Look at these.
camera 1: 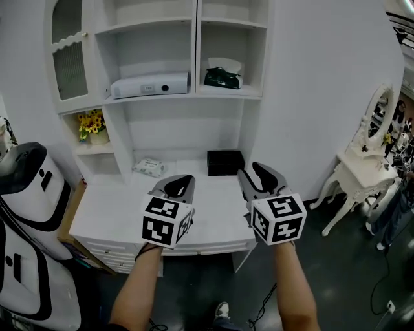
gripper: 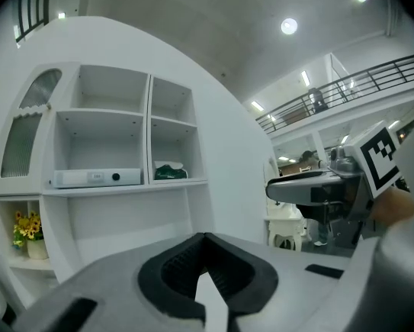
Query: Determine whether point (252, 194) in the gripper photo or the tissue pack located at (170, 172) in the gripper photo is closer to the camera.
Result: The tissue pack located at (170, 172) in the gripper photo.
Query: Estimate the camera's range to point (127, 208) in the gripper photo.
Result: About 0.52 m.
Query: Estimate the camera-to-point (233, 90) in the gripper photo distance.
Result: About 3.91 m.
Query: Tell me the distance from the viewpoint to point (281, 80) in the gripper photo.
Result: About 3.22 m.
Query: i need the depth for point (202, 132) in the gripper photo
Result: About 1.00 m.
